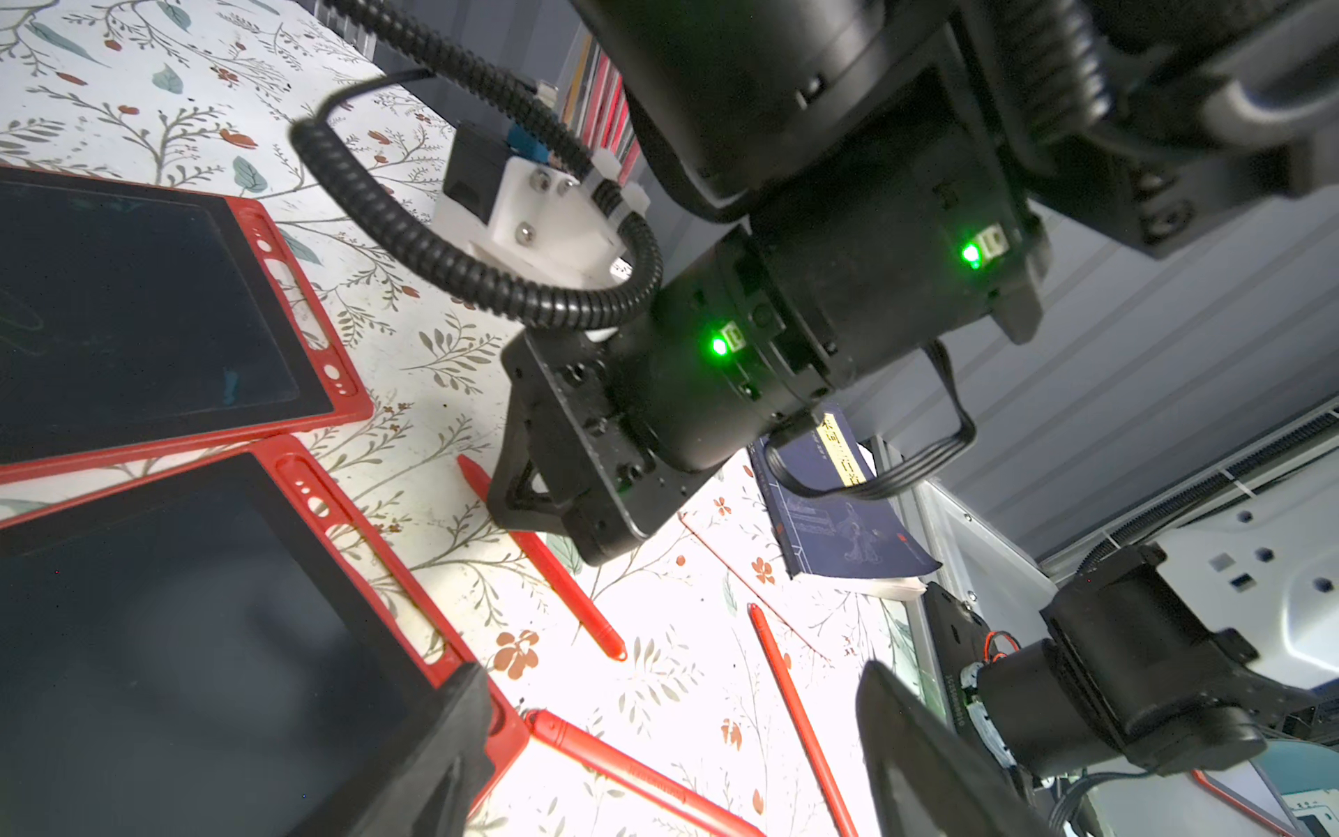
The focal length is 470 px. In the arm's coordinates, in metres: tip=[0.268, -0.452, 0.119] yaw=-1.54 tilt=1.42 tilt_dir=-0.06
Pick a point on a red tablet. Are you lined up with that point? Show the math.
Red tablet: at (160, 356)
Spot straight below the gripper: (504, 825)
Gap right in the picture ≈ -0.167 m
Gap up in the picture ≈ 0.107 m
Picture right, in the arm's axes = (cos(yaw), sin(yaw)) = (cos(-1.54), sin(-1.54)) = (0.031, -1.000)
Picture up, in the arm's axes = (-sin(yaw), cos(yaw)) = (1.000, 0.031)
Move = gap right × picture right + gap up × picture up = -0.167 × (0.031, -1.000) + 0.107 × (1.000, 0.031) = (0.102, 0.170) m
Goal = tip + move = (0.268, -0.452) + (0.102, 0.170) = (0.370, -0.282) m
Distance to move = √(0.102² + 0.170²) = 0.198 m
Lined up (within 0.02 m)? 0.198 ≥ 0.02, so no
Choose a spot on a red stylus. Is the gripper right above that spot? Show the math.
Red stylus: at (546, 562)
Spot straight below the gripper: (504, 825)
Gap right in the picture ≈ -0.007 m (measured parallel to the ground, though from here the point appears right of the landing spot)
Gap up in the picture ≈ 0.085 m
Picture right, in the arm's axes = (cos(yaw), sin(yaw)) = (cos(-1.54), sin(-1.54)) = (0.031, -1.000)
Picture up, in the arm's axes = (-sin(yaw), cos(yaw)) = (1.000, 0.031)
Move = gap right × picture right + gap up × picture up = -0.007 × (0.031, -1.000) + 0.085 × (1.000, 0.031) = (0.085, 0.010) m
Goal = tip + move = (0.268, -0.452) + (0.085, 0.010) = (0.353, -0.442) m
Distance to move = √(0.085² + 0.010²) = 0.086 m
Lined up (within 0.02 m)? 0.086 ≥ 0.02, so no
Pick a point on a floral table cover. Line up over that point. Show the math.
Floral table cover: at (150, 91)
Spot straight below the gripper: (504, 825)
Gap right in the picture ≈ -0.284 m
Gap up in the picture ≈ 0.264 m
Picture right, in the arm's axes = (cos(yaw), sin(yaw)) = (cos(-1.54), sin(-1.54)) = (0.031, -1.000)
Picture up, in the arm's axes = (-sin(yaw), cos(yaw)) = (1.000, 0.031)
Move = gap right × picture right + gap up × picture up = -0.284 × (0.031, -1.000) + 0.264 × (1.000, 0.031) = (0.255, 0.292) m
Goal = tip + move = (0.268, -0.452) + (0.255, 0.292) = (0.523, -0.160) m
Distance to move = √(0.255² + 0.292²) = 0.388 m
Lined up already (within 0.02 m)? 0.388 ≥ 0.02, so no
